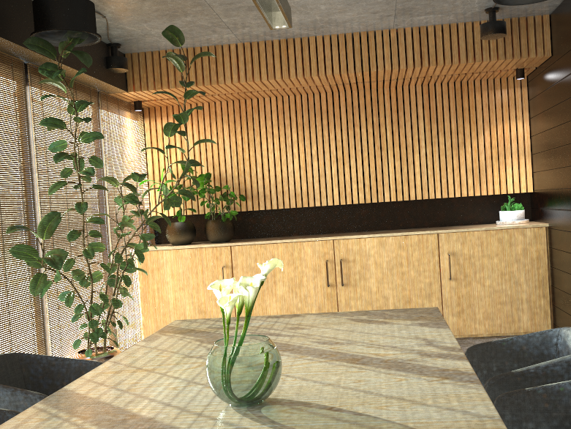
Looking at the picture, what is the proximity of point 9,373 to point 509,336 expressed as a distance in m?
5.51

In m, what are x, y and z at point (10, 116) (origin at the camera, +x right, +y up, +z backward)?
(-2.26, 0.81, -5.46)

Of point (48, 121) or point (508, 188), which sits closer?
point (48, 121)

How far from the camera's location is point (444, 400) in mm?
2330

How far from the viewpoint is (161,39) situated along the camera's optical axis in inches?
270

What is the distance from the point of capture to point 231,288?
8.29ft

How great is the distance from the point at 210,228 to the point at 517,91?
4124 mm

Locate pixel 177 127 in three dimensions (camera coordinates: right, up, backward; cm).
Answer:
(-96, 77, -582)

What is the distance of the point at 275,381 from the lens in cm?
243

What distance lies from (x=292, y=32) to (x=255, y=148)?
6.66 feet

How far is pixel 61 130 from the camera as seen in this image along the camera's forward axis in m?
6.32

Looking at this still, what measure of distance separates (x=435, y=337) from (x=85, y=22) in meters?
3.48

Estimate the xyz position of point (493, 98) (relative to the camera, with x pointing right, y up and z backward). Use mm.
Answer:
(2573, 1431, -7923)

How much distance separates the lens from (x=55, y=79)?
5.21 m

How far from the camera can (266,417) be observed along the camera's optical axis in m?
2.30

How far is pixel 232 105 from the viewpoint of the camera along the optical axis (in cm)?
838

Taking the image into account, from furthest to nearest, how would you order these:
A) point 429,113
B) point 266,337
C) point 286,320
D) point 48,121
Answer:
point 429,113 → point 48,121 → point 286,320 → point 266,337

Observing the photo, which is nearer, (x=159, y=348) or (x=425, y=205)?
(x=159, y=348)

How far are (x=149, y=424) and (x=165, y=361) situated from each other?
0.99m

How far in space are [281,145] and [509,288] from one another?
129 inches

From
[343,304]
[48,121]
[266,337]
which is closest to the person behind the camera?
[266,337]

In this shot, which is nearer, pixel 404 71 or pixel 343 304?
pixel 404 71

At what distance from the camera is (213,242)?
8.05m
